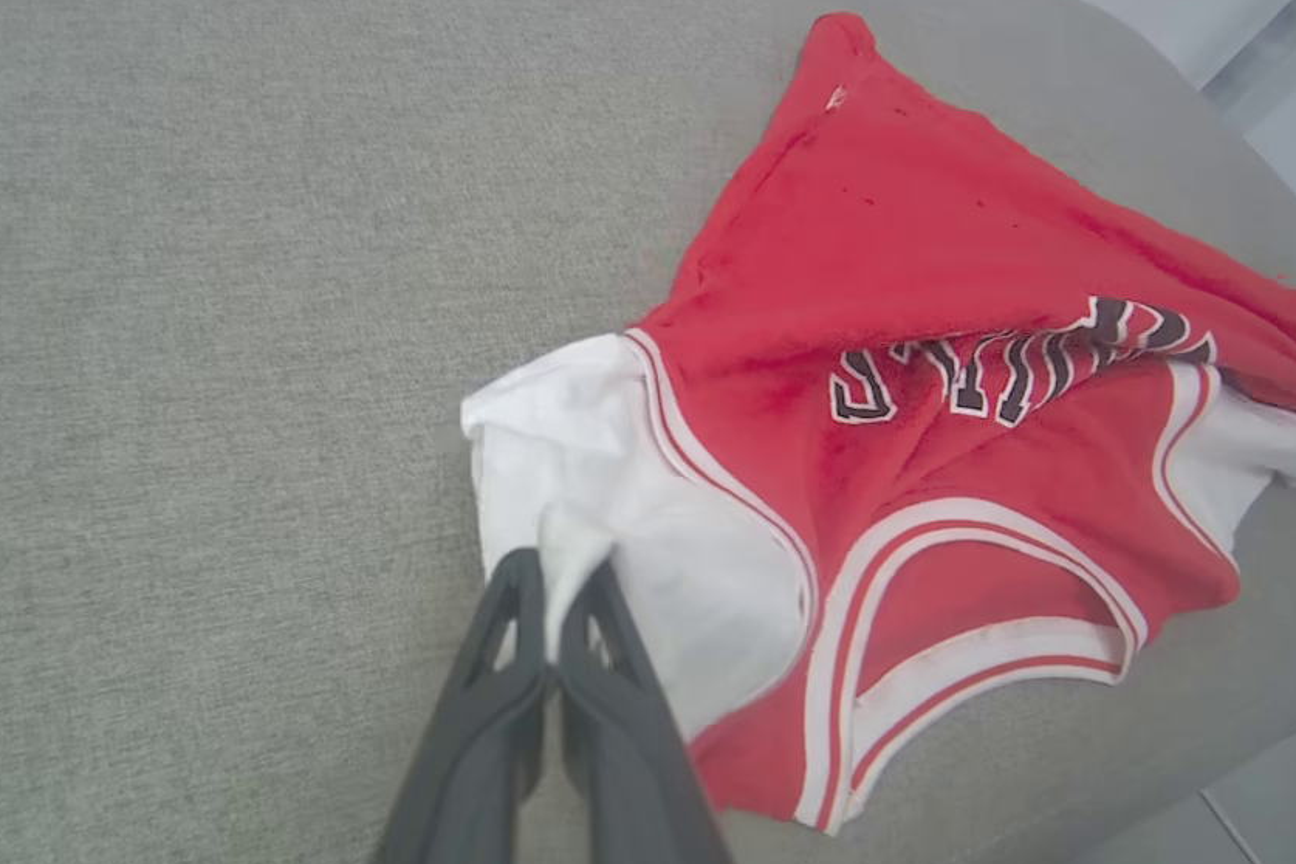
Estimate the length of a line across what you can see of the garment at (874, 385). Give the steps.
Actual size ≈ 22.5 cm
Edges: (712, 214), (1132, 657)
Size in pixels = √((1132 - 712)² + (657 - 214)²) = 610 px
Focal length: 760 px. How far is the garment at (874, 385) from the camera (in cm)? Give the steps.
Distance = focal length · actual size / size in pixels = 760 · 22.5 / 610 = 28.0 cm
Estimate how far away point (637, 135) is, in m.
0.309
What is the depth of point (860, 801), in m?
0.225
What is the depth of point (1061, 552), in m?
0.273
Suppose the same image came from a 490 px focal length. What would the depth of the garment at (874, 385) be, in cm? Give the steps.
Distance = focal length · actual size / size in pixels = 490 · 22.5 / 610 = 18.1 cm
